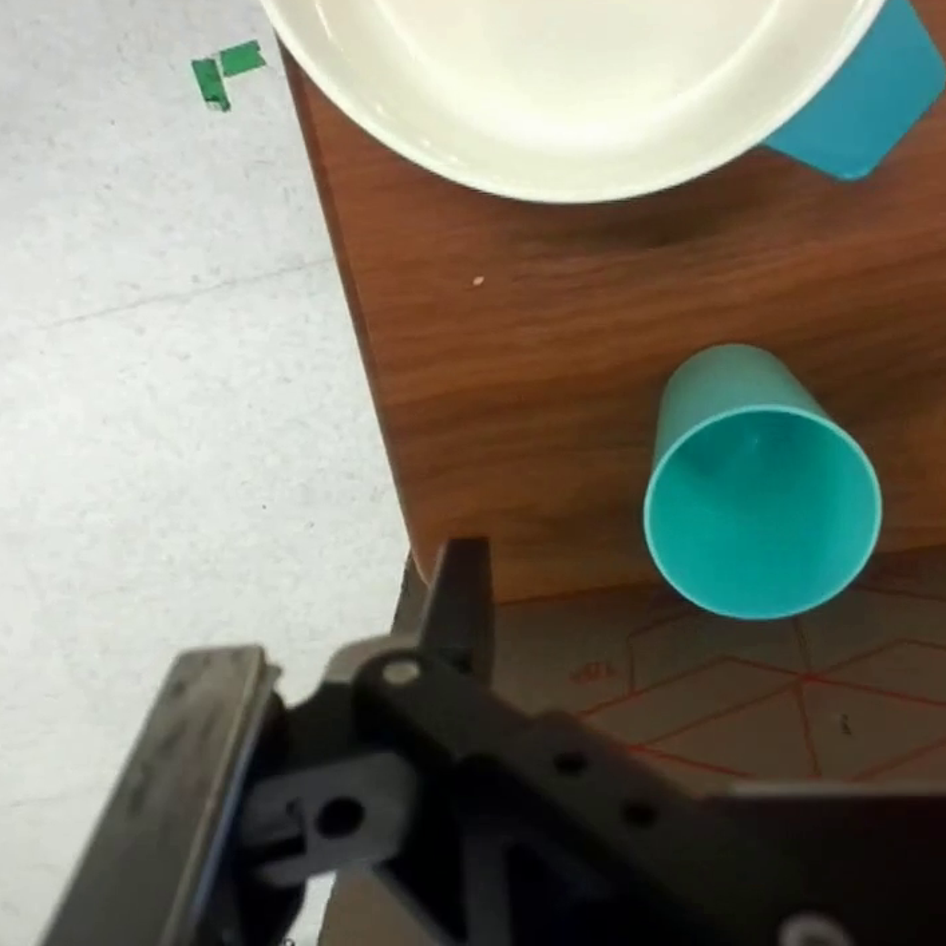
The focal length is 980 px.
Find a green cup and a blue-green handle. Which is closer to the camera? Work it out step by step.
Green cup: at (763, 511), depth: about 24.9 cm
Blue-green handle: at (867, 95), depth: about 18.5 cm
Depths: 18.5 < 24.9
Answer: blue-green handle
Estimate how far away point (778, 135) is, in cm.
18.7
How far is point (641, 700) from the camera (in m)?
0.262
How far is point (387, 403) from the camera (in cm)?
27.9
